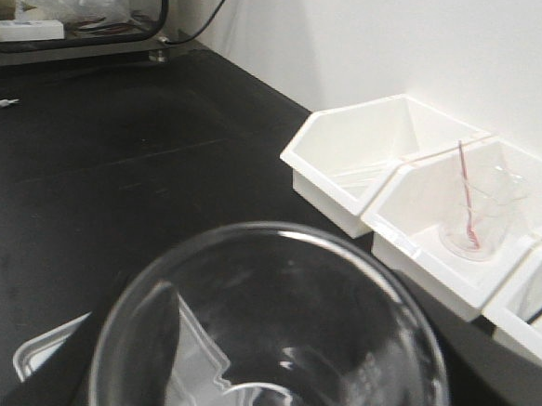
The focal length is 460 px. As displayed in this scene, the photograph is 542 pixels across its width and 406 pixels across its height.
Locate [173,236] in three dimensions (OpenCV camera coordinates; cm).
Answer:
(-12.5, 4.3, 59.0)

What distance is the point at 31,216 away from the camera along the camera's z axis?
0.591m

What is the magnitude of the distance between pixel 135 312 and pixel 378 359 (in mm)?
53

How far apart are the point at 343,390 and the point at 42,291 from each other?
468 mm

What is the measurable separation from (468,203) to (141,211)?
426 mm

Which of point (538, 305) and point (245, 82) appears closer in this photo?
point (538, 305)

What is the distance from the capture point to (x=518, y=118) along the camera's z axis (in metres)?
0.593

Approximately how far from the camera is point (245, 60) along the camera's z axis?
103.1 cm

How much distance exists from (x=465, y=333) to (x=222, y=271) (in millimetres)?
54

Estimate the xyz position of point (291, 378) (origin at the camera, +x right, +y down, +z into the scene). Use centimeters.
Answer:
(0.5, 4.3, 11.6)

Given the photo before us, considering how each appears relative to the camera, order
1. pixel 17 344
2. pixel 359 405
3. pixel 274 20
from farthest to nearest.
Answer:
pixel 274 20, pixel 17 344, pixel 359 405

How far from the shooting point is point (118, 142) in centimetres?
75.3

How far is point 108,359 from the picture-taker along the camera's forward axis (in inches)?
3.38

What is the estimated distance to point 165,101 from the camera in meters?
0.901

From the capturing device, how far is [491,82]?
0.608 meters

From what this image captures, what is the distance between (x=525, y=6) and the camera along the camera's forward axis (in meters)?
0.550

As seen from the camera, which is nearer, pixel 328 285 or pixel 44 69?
pixel 328 285

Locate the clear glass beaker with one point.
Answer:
(270, 254)
